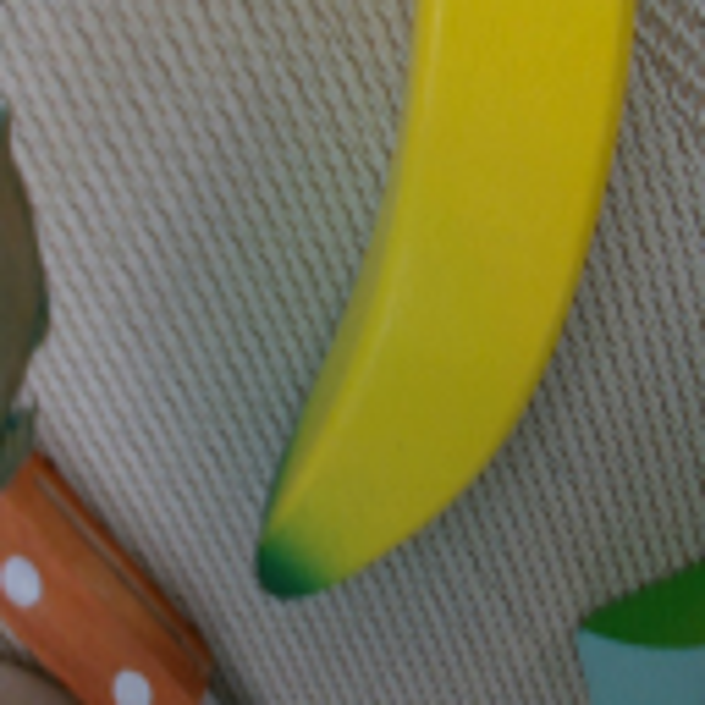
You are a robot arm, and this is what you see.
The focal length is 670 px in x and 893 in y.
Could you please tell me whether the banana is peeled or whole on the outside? The visible part of the banana looks unpeeled.
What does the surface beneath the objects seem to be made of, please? Woven fabric.
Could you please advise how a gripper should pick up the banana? Gently, across its narrow width.
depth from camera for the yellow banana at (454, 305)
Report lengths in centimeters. Approximately 7.7 cm.
